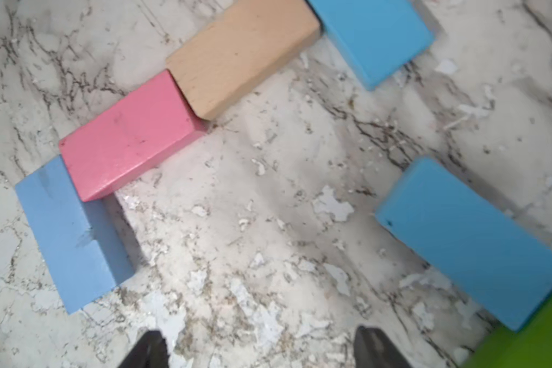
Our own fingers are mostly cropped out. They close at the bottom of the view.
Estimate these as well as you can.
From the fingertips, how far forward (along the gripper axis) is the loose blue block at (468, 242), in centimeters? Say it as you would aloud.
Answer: four centimetres
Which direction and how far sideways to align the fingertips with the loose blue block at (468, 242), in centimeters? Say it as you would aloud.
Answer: right: eight centimetres
